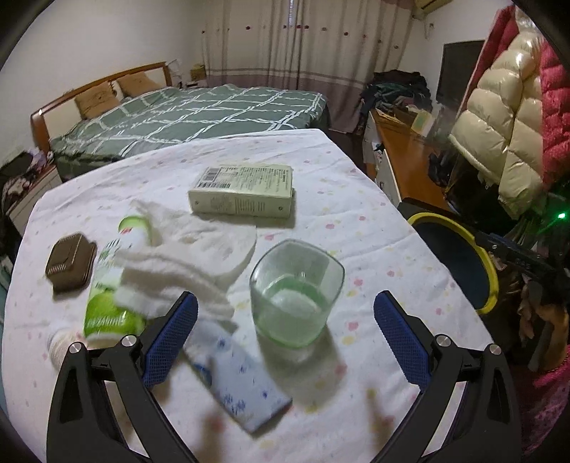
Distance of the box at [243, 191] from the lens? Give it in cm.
I'd estimate 23.0 centimetres.

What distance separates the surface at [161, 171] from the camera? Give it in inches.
Roughly 11.8 inches from the viewpoint.

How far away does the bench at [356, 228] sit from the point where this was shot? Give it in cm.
The bench at [356, 228] sits about 24.8 centimetres away.

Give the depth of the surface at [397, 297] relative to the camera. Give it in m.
The surface at [397, 297] sits about 0.184 metres away.

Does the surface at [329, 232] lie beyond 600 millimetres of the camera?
No

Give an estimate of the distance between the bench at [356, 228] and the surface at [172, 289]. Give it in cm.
Approximately 20.3 centimetres.

